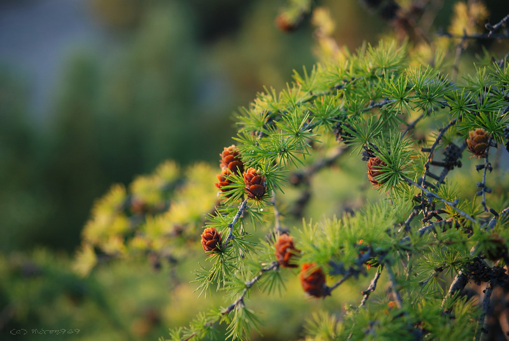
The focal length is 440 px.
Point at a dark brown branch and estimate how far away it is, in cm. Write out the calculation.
Pixel: (442, 200)
Opposite edges: (404, 177), (475, 221)
Size in the image = √((475 - 404)² + (221 - 177)²) = 84 px
Actual size ≈ 5.4 cm
Distance = focal length · actual size / size in the image = 440 · 5.4 / 84 = 28.3 cm
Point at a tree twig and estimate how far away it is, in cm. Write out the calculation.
Pixel: (235, 221)
Opposite edges: (224, 247), (246, 198)
Size in the image = √((246 - 224)² + (247 - 198)²) = 54 px
Actual size ≈ 3.8 cm
Distance = focal length · actual size / size in the image = 440 · 3.8 / 54 = 31.0 cm
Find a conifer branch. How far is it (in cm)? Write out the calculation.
Pixel: (432, 150)
Opposite edges: (422, 193), (460, 116)
Size in the image = √((460 - 422)² + (193 - 116)²) = 86 px
Actual size ≈ 6.1 cm
Distance = focal length · actual size / size in the image = 440 · 6.1 / 86 = 31.2 cm
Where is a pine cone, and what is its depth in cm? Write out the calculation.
Pixel: (313, 280)
Opposite edges: (305, 263), (320, 296)
Size in the image = √((320 - 305)² + (296 - 263)²) = 36 px
Actual size ≈ 2.2 cm
Distance = focal length · actual size / size in the image = 440 · 2.2 / 36 = 26.9 cm
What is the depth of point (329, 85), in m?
0.35
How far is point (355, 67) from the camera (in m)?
0.36
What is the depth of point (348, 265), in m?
0.26
